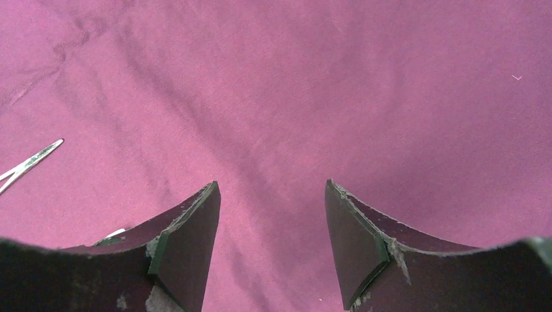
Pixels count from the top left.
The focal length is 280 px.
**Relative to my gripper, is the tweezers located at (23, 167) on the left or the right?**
left

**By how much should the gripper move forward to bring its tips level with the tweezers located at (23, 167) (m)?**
0.050

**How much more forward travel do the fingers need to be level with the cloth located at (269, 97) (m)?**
0.083

